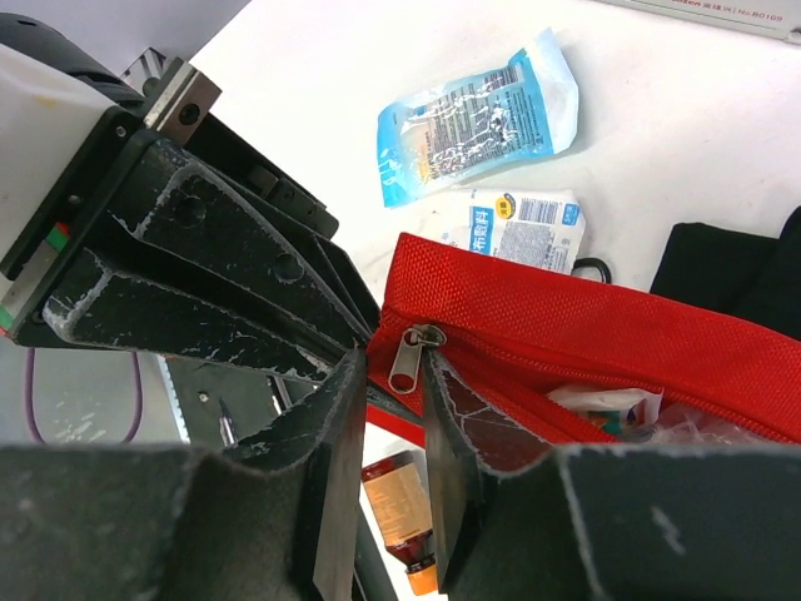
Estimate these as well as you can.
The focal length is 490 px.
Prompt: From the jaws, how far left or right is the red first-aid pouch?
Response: 3.6 centimeters to the right

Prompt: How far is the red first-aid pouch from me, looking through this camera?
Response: roughly 13.2 centimeters

